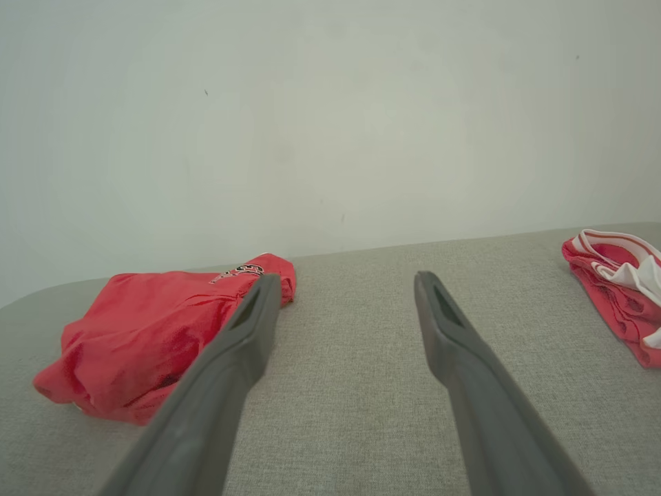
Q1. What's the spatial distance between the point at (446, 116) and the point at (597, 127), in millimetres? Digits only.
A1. 229

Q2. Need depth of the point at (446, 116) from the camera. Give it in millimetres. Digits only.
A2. 532

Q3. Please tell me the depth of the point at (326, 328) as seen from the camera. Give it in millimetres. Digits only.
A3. 302

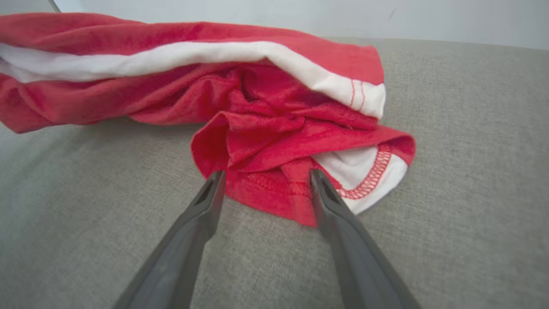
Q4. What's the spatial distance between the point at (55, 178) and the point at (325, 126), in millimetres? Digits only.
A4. 205

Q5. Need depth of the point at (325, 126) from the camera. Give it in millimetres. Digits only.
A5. 119

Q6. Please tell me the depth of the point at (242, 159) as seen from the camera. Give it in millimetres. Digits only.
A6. 118

